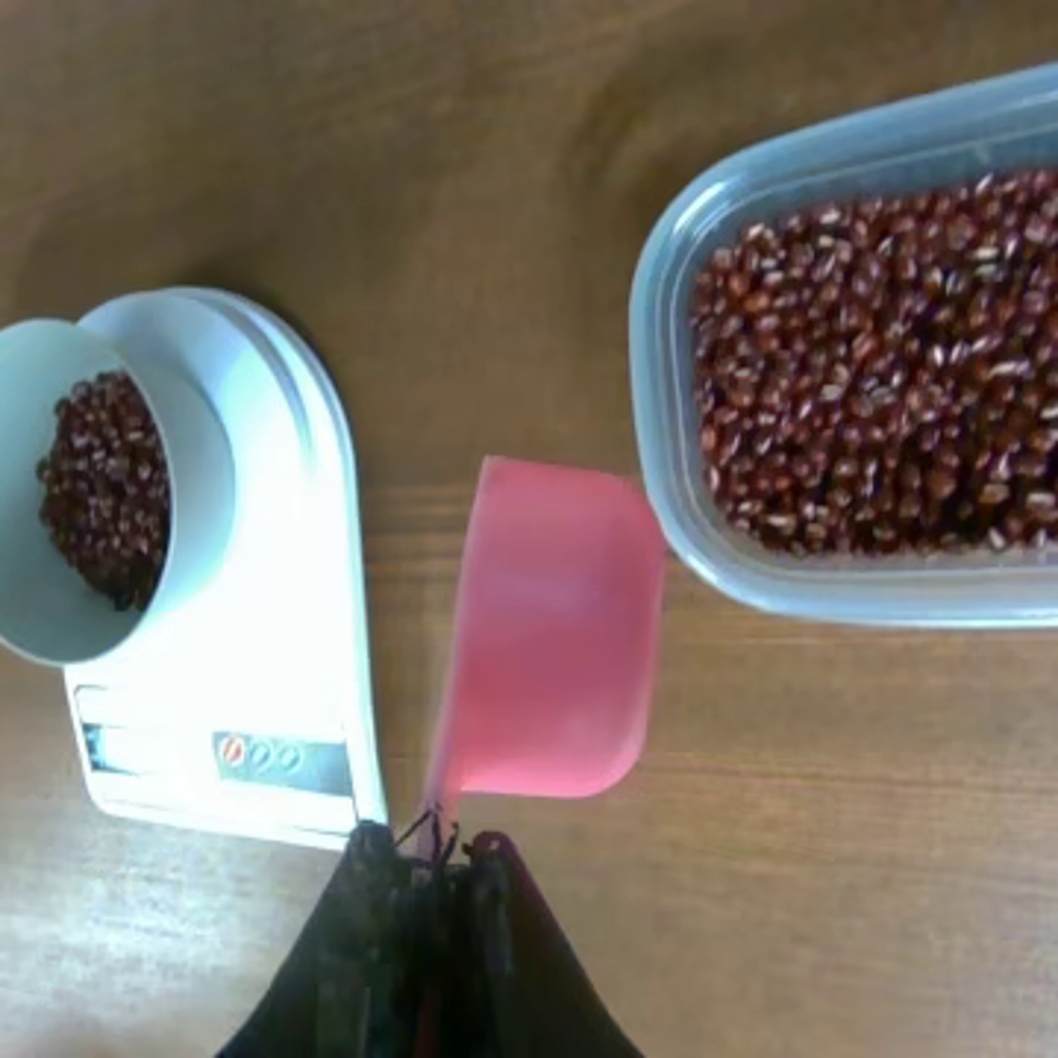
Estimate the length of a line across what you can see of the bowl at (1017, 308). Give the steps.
Actual span ≈ 12.0 cm
Endpoints: (1008, 76), (1031, 625)
Span in the image = sqrt((1031 - 1008)^2 + (625 - 76)^2) = 549 px
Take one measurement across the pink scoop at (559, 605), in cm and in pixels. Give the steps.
Actual span ≈ 4.0 cm
Endpoints: (531, 793), (580, 471)
Span in the image = sqrt((580 - 531)^2 + (793 - 471)^2) = 326 px
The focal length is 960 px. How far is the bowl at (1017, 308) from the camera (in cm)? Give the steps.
Distance = focal length * actual span / span in the image = 960 * 12.0 / 549 = 21.0 cm
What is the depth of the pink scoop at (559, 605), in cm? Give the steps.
Distance = focal length * actual span / span in the image = 960 * 4.0 / 326 = 11.8 cm
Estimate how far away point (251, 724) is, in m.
0.382
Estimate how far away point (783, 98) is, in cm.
29.1
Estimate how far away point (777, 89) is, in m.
0.292
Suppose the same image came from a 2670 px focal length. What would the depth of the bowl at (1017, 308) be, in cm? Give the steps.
Distance = focal length * actual span / span in the image = 2670 * 12.0 / 549 = 58.4 cm
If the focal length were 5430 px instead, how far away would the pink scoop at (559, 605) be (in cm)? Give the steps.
Distance = focal length * actual span / span in the image = 5430 * 4.0 / 326 = 66.6 cm
